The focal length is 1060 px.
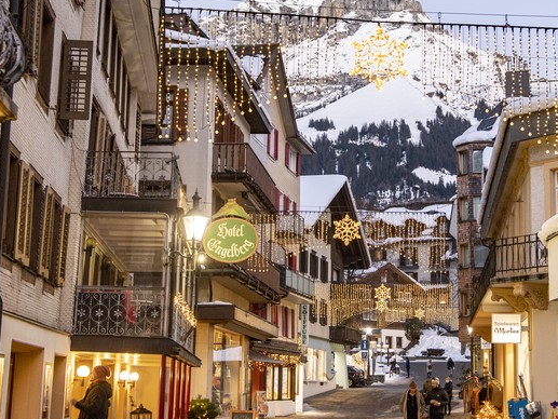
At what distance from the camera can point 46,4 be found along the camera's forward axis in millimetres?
15600

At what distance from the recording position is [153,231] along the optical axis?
2253 cm

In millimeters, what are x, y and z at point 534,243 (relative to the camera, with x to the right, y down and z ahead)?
(6123, 816, 24978)

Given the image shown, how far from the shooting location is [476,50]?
1522 centimetres

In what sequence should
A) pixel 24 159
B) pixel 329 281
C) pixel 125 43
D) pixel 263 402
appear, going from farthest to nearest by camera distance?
pixel 329 281, pixel 263 402, pixel 125 43, pixel 24 159

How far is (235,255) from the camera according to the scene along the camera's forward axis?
76.1 ft

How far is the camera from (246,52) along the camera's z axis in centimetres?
3941

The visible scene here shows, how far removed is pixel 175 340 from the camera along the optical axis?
21105 mm

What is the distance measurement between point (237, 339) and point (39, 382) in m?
22.0

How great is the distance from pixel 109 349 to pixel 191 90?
49.5 feet

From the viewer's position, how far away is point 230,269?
32.5 meters

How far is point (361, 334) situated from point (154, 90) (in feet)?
165

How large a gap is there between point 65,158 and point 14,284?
4.14m

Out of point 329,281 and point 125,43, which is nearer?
point 125,43

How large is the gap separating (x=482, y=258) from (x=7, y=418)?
1975 inches

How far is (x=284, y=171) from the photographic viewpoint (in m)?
48.4

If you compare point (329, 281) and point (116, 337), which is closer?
point (116, 337)

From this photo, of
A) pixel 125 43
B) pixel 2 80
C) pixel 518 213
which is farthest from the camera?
pixel 518 213

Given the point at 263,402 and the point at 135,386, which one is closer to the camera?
the point at 135,386

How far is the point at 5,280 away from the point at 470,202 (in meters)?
53.2

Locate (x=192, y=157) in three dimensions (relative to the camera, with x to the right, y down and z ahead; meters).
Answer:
(-2.68, -1.63, 33.07)

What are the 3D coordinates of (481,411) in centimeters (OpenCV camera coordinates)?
(593, 592, 3060)

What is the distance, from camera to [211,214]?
3355cm
